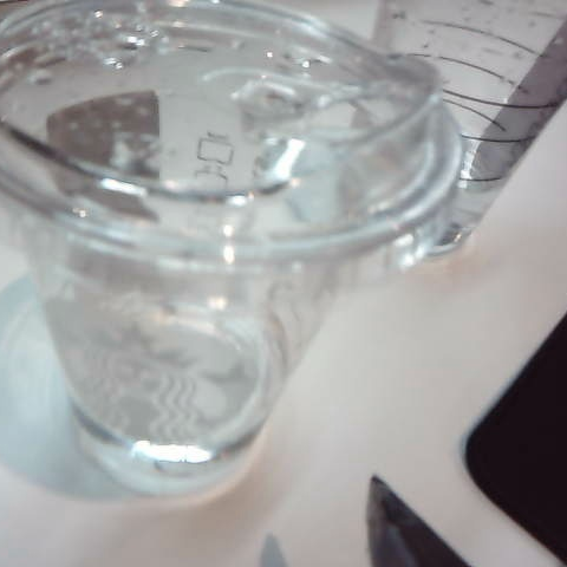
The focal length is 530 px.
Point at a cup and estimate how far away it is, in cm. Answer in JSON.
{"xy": [195, 165], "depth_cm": 27.8}
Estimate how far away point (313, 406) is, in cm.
18.4
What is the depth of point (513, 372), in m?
0.205
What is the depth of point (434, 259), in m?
0.251
